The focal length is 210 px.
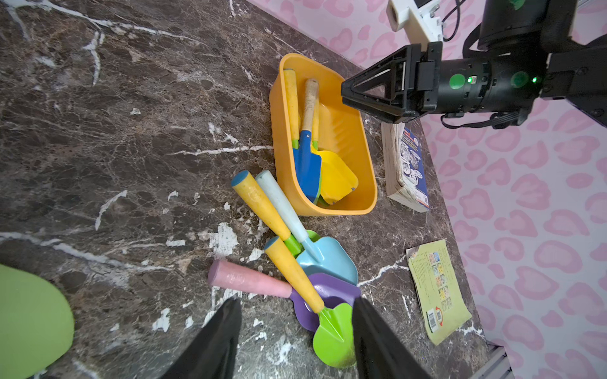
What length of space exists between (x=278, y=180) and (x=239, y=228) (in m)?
0.084

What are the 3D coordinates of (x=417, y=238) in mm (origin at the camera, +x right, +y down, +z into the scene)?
(279, 108, 489)

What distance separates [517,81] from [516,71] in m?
0.010

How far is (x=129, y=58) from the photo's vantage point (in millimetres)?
261

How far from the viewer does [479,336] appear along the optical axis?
0.514m

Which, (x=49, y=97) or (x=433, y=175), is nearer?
(x=49, y=97)

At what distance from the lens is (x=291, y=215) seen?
282 millimetres

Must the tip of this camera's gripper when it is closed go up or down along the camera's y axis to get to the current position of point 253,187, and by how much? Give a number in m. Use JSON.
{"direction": "up", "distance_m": 0.052}

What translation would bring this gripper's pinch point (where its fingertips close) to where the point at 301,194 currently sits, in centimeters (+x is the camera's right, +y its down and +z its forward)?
(0.6, -4.4, 16.4)

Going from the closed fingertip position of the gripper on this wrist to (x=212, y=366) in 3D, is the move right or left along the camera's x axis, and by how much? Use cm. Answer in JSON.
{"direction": "left", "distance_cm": 2.6}

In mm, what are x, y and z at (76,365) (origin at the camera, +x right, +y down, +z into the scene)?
(-176, 133, 169)

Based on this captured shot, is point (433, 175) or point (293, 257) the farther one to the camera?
point (433, 175)

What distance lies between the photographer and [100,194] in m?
0.208

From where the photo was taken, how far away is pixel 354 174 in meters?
0.350

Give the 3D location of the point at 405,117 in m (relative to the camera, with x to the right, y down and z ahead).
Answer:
(0.127, -0.078, 0.248)

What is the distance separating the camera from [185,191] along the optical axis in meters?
0.251

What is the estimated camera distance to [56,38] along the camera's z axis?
0.743 feet

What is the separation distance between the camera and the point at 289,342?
26.5cm

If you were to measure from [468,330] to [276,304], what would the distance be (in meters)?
0.511

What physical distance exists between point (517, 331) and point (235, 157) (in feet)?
2.614

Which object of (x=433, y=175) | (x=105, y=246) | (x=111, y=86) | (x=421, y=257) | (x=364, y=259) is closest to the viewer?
(x=105, y=246)

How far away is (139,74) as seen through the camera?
0.861 ft

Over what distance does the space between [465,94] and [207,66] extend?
34.2cm

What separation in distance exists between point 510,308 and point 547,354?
9.6 centimetres

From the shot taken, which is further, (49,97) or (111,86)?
(111,86)

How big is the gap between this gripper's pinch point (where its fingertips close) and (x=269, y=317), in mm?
195

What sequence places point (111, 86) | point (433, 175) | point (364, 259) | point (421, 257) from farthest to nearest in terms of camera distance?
point (433, 175) > point (421, 257) > point (364, 259) > point (111, 86)
